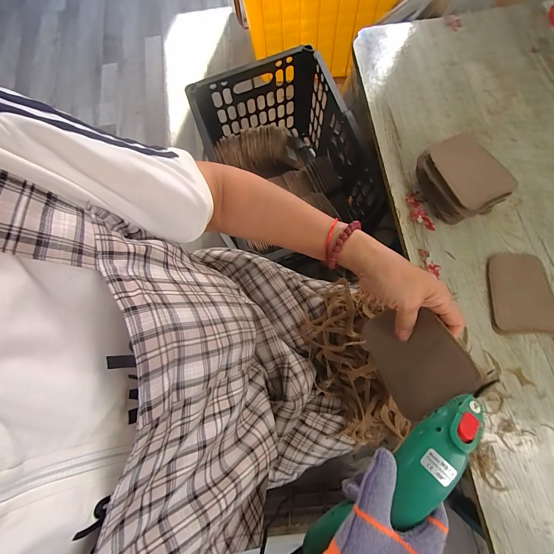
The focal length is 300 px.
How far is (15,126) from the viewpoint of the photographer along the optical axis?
147 mm

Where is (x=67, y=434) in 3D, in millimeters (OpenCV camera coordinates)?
(-113, 85, 161)

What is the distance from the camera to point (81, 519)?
158 millimetres

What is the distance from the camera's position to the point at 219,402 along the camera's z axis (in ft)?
0.816

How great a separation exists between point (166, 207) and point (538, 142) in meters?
0.642

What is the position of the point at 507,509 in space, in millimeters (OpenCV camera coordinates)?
(295, 298, 380)

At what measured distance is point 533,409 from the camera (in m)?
0.407

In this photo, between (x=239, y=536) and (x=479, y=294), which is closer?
(x=239, y=536)

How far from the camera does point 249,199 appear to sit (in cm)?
33.1

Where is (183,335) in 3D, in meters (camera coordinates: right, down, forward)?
(-0.064, 0.041, 0.205)

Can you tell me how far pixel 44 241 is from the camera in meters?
0.154

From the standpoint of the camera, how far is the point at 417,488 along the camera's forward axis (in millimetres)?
238

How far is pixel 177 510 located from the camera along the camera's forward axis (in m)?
0.214

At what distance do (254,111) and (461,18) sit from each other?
0.506 m

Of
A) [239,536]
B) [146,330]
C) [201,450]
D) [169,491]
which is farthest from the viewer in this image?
[239,536]

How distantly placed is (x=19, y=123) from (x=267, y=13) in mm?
1244

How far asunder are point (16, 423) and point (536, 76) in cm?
87.5

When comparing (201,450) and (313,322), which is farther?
(313,322)

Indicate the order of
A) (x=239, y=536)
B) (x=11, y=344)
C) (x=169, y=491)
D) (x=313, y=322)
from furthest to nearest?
(x=313, y=322) → (x=239, y=536) → (x=169, y=491) → (x=11, y=344)

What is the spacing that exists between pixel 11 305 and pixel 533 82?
2.737ft

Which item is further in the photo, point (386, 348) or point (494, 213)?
point (494, 213)

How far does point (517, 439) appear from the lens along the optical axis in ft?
1.298

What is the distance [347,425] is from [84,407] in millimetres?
360
